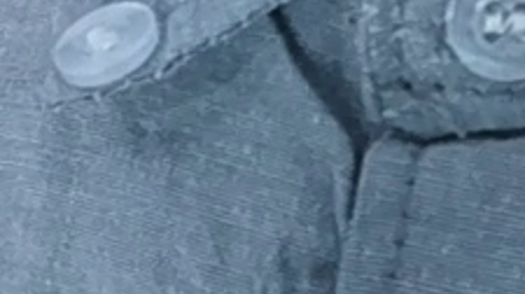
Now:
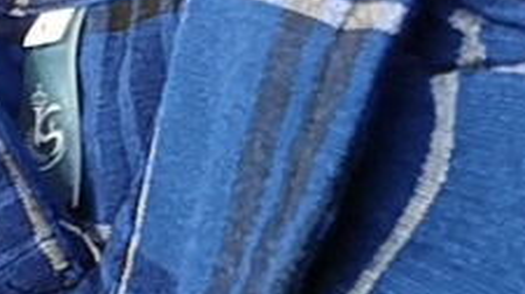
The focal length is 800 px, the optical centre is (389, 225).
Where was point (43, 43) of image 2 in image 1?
out of view
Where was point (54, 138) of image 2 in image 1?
out of view
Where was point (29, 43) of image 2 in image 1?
out of view
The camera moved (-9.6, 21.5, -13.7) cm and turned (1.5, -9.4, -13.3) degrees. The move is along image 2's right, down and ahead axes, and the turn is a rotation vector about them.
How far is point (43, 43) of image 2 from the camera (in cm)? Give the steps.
Same point in image 1: out of view, so can't triangulate
Depth by eye ≈ 14.1 cm
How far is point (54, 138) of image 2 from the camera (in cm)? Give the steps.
Same point in image 1: out of view, so can't triangulate
Depth by eye ≈ 14.1 cm
